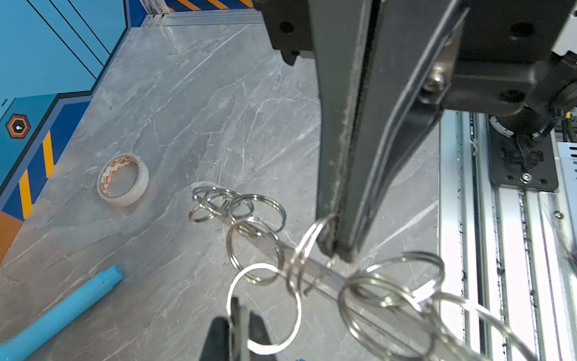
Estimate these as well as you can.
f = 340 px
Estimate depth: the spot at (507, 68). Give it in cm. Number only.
13.0
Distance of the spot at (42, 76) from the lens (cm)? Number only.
58.9
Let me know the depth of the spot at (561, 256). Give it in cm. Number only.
46.5
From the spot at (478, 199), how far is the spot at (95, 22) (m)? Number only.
0.801
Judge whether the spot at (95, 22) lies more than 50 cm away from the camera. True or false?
true
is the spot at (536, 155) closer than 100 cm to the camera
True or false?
true
